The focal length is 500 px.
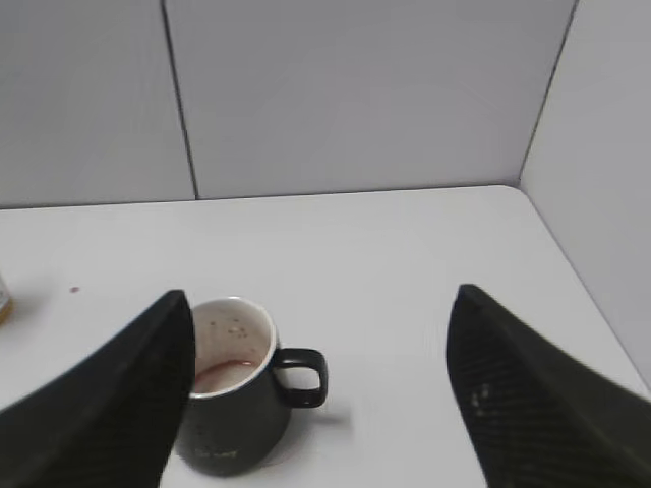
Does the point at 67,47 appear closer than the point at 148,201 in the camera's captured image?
Yes

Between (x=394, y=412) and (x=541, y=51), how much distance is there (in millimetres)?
383

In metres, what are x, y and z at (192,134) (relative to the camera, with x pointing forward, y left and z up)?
(0.539, 0.145, 0.098)

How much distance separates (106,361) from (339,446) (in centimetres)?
30.5

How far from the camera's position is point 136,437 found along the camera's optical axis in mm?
87

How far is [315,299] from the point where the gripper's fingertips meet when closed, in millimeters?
349

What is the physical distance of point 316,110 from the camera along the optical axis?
533mm

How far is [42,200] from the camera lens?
0.579 m

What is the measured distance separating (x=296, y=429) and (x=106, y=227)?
1.069 ft

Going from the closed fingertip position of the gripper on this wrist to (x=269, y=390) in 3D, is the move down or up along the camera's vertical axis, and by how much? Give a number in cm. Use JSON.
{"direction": "down", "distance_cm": 8.1}

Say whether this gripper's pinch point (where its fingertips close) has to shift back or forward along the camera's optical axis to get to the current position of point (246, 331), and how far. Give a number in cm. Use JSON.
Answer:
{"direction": "forward", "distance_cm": 25.1}

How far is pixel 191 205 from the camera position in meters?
0.584

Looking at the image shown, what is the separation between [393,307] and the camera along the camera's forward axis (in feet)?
1.502

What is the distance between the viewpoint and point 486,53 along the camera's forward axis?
0.508 m

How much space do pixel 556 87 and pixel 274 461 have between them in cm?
44.6

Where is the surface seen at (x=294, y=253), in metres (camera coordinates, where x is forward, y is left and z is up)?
(0.517, 0.034, -0.029)

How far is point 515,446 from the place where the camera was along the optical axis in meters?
0.088

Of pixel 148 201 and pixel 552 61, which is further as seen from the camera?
pixel 148 201

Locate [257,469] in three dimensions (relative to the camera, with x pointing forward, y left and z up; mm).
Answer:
(344, 48, -167)

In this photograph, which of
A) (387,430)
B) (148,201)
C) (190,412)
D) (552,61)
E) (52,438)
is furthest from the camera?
(148,201)

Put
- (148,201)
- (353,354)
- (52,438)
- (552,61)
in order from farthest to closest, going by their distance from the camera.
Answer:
(148,201)
(552,61)
(353,354)
(52,438)

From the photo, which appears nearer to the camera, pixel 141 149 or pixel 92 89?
pixel 92 89

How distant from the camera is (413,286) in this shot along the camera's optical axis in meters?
0.478

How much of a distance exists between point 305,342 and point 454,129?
0.965 ft

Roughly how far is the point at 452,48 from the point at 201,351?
37.1 centimetres

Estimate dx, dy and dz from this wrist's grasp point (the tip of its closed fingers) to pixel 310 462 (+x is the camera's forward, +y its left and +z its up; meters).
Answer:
(0.227, 0.010, -0.138)

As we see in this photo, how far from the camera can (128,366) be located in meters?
0.084
